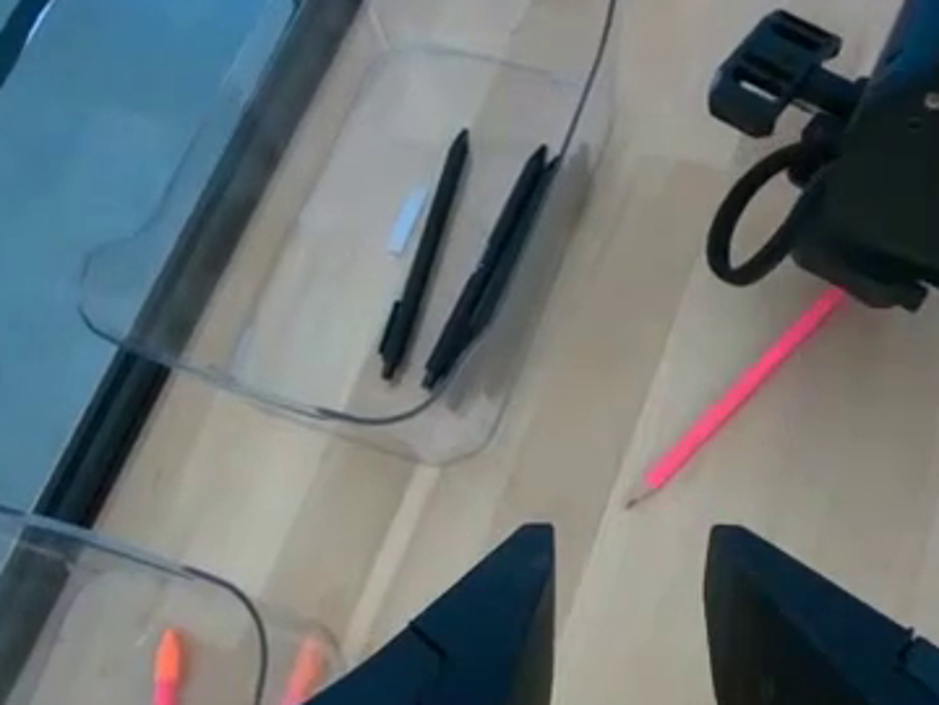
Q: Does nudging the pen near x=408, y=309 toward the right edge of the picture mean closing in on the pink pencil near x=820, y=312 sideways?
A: Yes
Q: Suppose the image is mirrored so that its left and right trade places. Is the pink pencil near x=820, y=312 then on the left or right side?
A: Left
